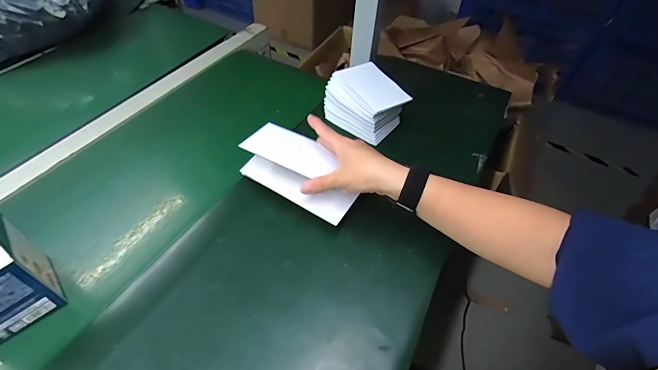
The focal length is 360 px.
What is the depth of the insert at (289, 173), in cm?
48.3
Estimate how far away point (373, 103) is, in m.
0.549
